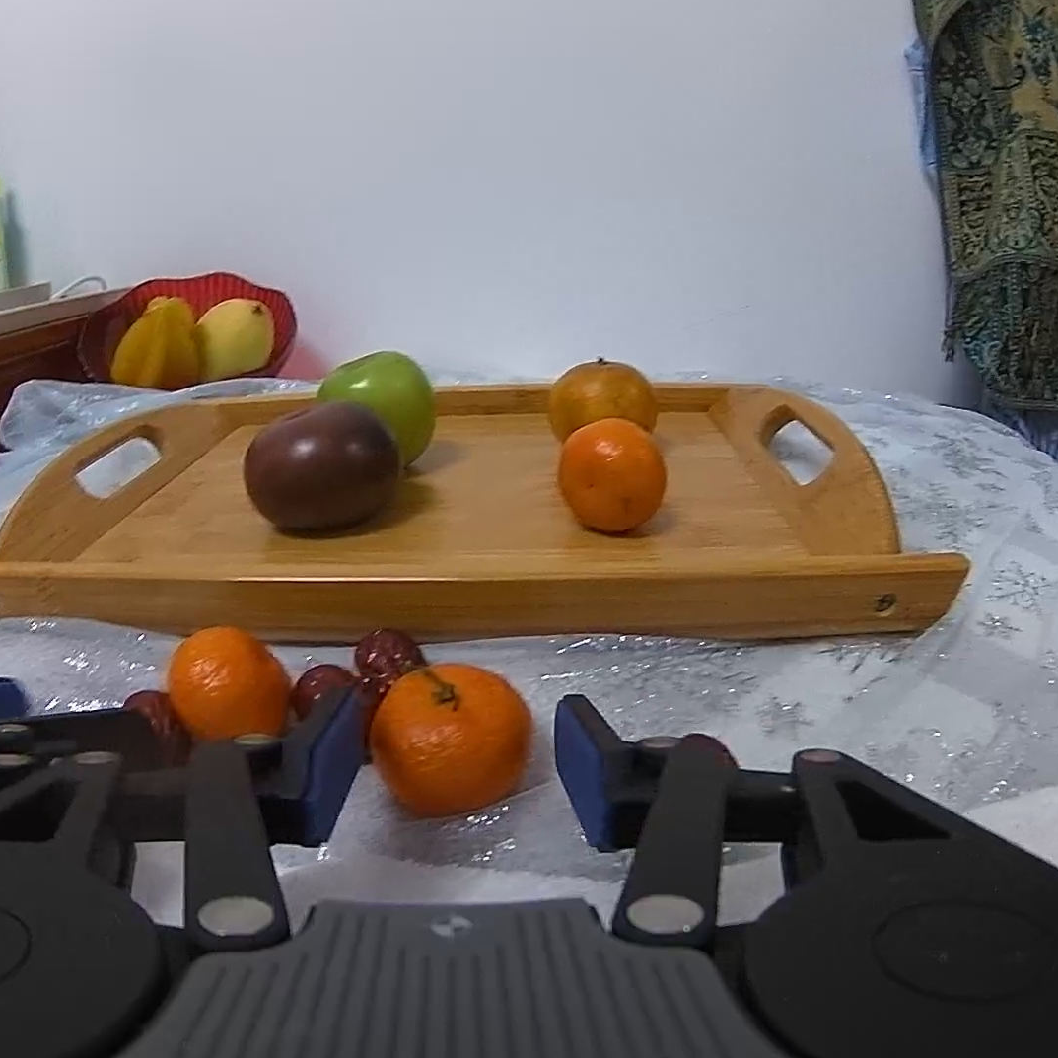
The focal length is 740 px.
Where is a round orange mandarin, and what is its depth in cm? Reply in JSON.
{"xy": [452, 739], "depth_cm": 13.3}
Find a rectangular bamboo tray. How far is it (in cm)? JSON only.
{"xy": [462, 605], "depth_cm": 22.3}
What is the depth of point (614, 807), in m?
0.097
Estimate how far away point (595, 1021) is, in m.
0.045
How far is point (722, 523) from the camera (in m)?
0.285
